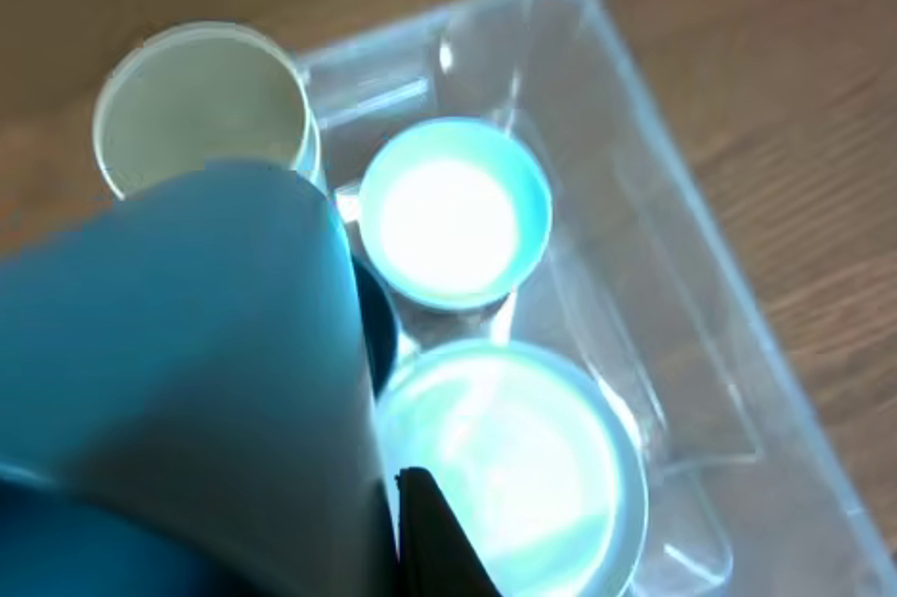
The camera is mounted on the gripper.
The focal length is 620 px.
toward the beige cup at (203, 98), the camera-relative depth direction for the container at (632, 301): closer
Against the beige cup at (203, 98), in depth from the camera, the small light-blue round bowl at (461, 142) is farther.
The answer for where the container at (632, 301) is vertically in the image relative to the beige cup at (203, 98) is down.
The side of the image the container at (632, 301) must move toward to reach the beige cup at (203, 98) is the left.
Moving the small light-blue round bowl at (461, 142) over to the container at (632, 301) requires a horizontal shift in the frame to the right.
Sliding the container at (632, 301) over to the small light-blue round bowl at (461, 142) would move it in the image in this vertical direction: up.
